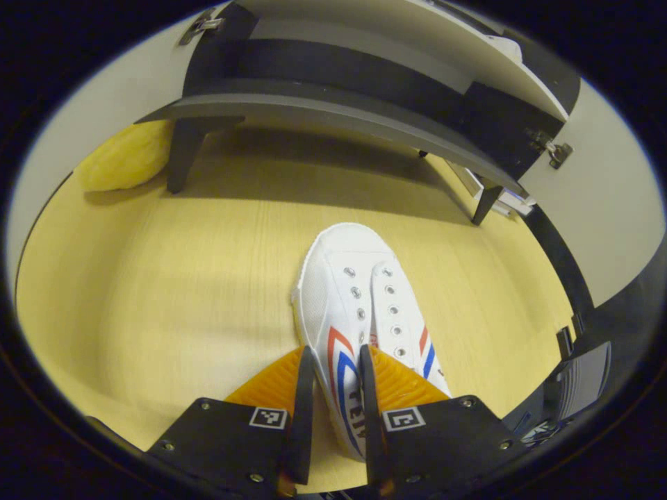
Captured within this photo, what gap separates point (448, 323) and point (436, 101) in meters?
0.464

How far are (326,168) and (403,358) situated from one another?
266mm

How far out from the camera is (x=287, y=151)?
11.23 inches

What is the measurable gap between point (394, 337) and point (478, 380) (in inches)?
5.45

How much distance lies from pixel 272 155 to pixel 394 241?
0.671 feet

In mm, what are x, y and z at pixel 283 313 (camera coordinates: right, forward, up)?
(-37, 155, -53)

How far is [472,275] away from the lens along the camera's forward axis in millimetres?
244

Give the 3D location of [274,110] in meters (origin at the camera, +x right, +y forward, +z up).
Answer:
(-0.045, 0.131, 0.120)

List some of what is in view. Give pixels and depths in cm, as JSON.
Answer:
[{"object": "cabinet", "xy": [337, 114], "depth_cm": 14.3}, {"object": "white shoe", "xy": [360, 305], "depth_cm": 14.8}]

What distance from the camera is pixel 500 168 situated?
0.255 m

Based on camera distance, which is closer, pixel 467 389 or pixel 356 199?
pixel 467 389

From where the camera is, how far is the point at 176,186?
183mm

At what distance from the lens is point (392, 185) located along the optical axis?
308mm

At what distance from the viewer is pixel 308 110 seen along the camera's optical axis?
5.39 inches

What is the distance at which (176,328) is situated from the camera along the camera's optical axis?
121 millimetres

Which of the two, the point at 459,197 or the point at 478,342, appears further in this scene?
the point at 459,197

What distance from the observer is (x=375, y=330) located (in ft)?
0.456

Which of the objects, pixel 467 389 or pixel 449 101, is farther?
pixel 449 101
